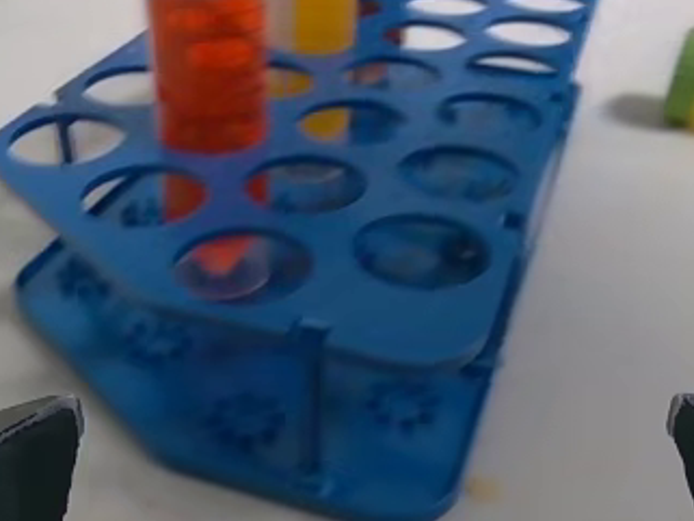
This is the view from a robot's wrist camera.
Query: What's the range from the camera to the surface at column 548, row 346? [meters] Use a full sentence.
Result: In camera coordinates, the surface at column 548, row 346 has a depth of 0.216 meters.
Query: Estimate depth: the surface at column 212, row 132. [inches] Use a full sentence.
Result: The camera sees the surface at column 212, row 132 at a depth of 7.9 inches.
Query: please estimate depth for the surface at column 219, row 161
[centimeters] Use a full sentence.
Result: From the viewpoint of this photo, the surface at column 219, row 161 is 20.0 centimeters away.
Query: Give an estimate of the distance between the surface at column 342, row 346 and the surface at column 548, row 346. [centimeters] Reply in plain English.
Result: Straight-line distance, the surface at column 342, row 346 to the surface at column 548, row 346: 8.7 centimeters.
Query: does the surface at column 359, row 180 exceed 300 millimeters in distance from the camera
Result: no
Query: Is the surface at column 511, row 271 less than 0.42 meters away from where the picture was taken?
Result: yes
